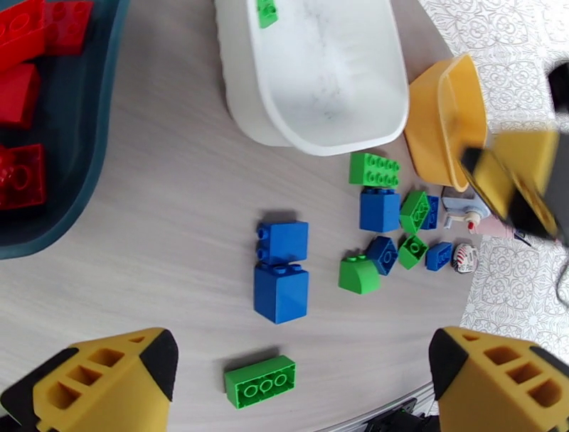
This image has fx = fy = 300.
The flat green brick at (259, 380) closer than 100 millimetres to the lens?
[A] Yes
[B] No

B

Now determine: the spot at (163, 420) or the spot at (311, 341), which is farther from the camera?
[A] the spot at (311, 341)
[B] the spot at (163, 420)

A

The spot at (126, 285) or the spot at (470, 187), which one's closer?
[A] the spot at (470, 187)
[B] the spot at (126, 285)

B

Q: distance between the spot at (503, 116) and the flat green brick at (259, 380)?
[A] 442 millimetres
[B] 889 millimetres

B

